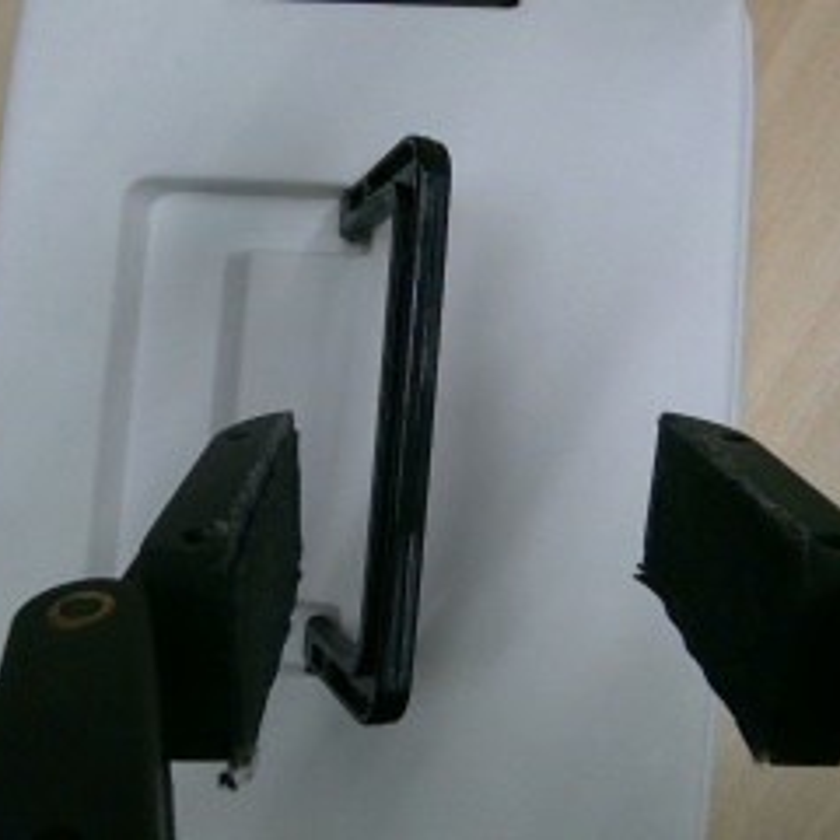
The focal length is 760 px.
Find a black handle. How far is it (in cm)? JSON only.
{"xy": [365, 670], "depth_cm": 13.7}
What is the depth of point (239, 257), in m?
0.179
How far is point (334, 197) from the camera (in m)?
0.177
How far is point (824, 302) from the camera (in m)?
0.190
